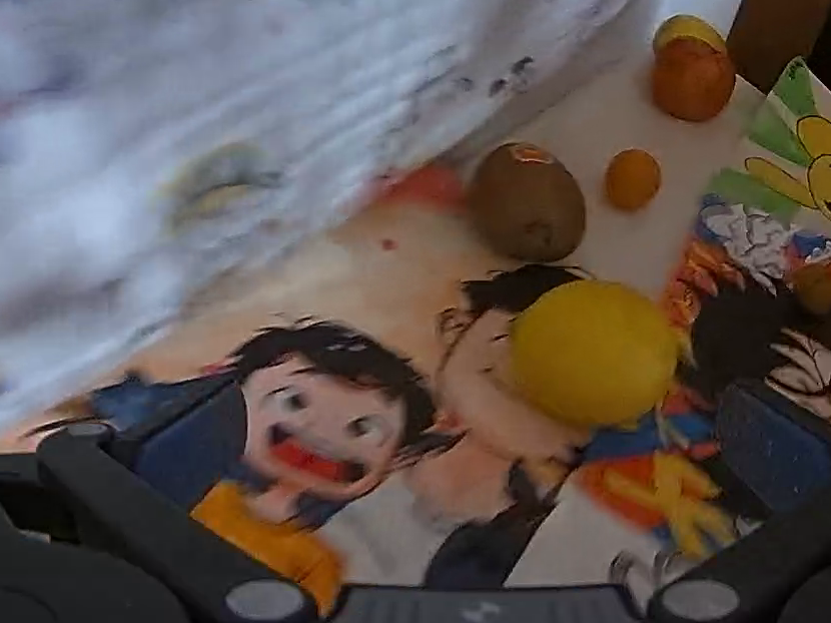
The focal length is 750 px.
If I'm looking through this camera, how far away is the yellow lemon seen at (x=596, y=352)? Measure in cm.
25.3 centimeters
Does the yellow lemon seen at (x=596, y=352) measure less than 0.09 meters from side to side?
yep
